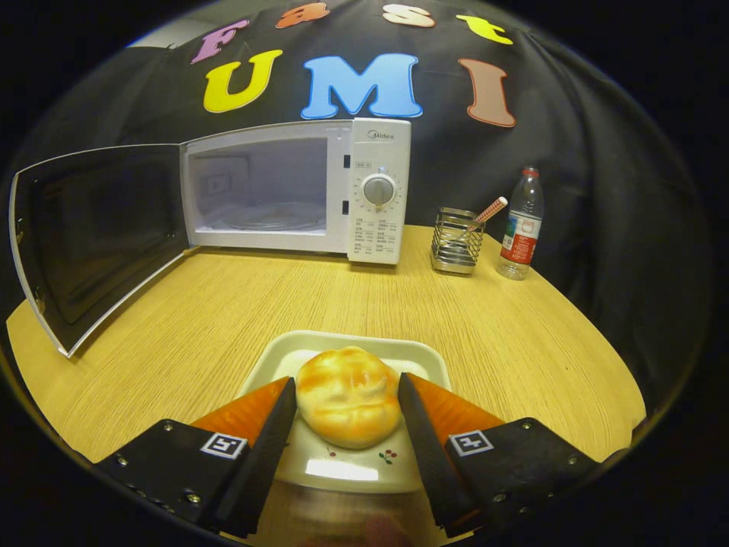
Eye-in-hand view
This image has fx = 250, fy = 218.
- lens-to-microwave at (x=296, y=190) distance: 33.1 centimetres
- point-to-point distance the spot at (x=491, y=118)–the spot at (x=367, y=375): 72.4 centimetres
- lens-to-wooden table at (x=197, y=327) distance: 21.6 centimetres
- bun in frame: Yes
